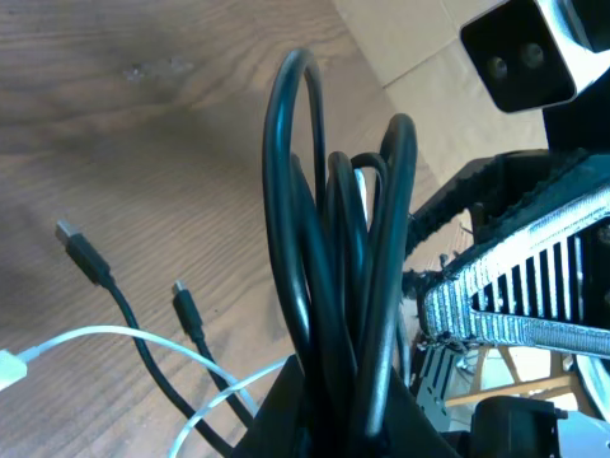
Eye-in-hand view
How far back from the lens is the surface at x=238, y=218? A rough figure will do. 40 centimetres.
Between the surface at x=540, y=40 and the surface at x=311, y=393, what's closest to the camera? The surface at x=311, y=393.
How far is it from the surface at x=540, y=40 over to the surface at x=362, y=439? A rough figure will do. 13 centimetres.
